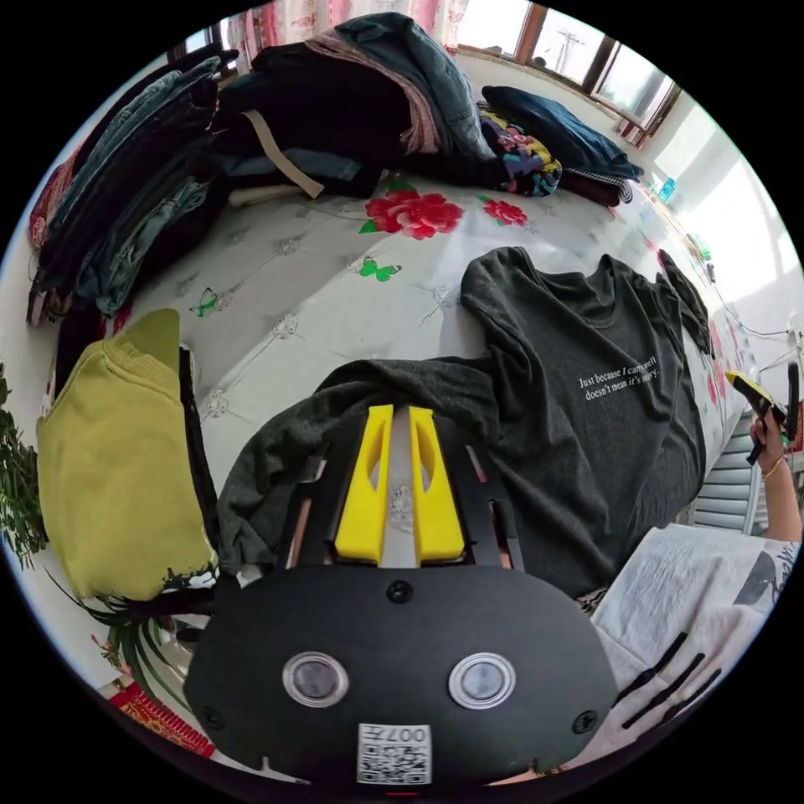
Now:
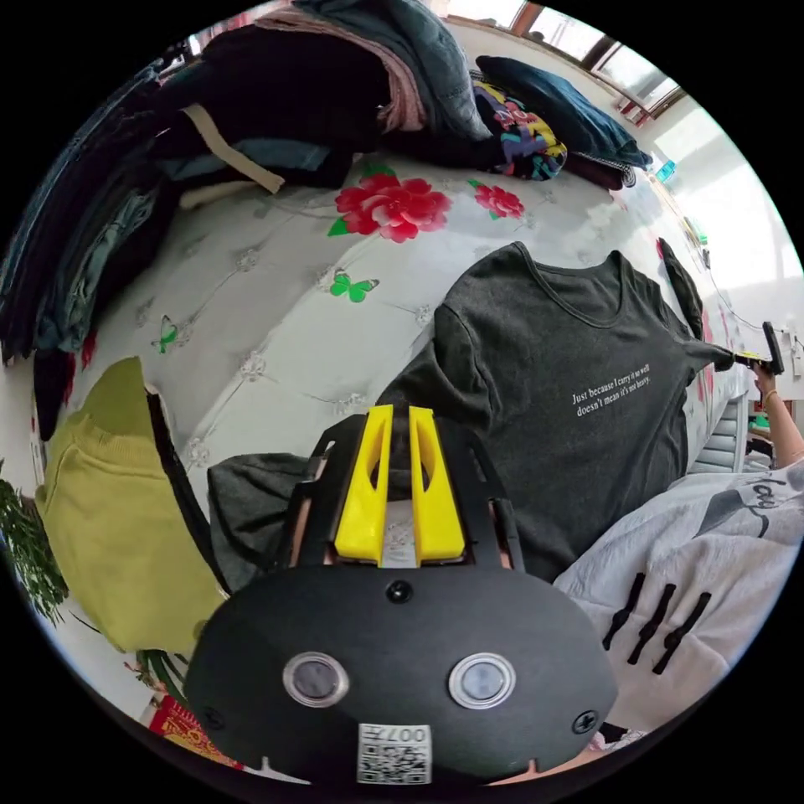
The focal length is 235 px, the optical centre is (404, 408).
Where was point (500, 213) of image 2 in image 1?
[506, 221]
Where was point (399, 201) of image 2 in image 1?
[419, 209]
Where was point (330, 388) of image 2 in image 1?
[354, 347]
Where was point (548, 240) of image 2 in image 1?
[549, 247]
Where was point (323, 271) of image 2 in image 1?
[354, 258]
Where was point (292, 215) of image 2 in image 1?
[329, 216]
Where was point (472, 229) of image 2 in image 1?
[481, 233]
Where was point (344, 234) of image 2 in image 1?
[373, 232]
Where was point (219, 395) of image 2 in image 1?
[249, 351]
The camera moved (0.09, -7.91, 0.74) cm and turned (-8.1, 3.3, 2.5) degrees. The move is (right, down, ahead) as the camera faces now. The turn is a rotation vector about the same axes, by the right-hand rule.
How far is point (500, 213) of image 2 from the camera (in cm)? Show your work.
In image 1: (506, 221)
Lens distortion: too large to triangulate
Depth by eye ≈ 25.9 cm
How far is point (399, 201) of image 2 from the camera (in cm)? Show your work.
In image 1: (419, 209)
Lens distortion: too large to triangulate
Depth by eye ≈ 24.4 cm
